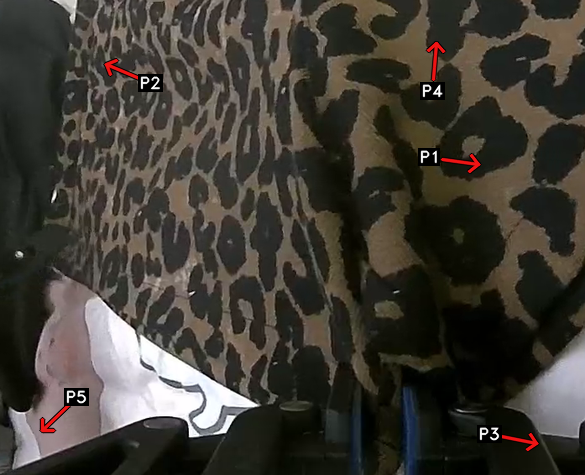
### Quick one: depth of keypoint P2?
38.4 cm

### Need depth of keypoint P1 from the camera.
13.4 cm

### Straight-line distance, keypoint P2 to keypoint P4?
29.2 cm

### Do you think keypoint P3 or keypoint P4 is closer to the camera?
keypoint P3

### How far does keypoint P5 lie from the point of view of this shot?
47.3 cm

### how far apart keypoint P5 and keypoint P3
48.2 cm

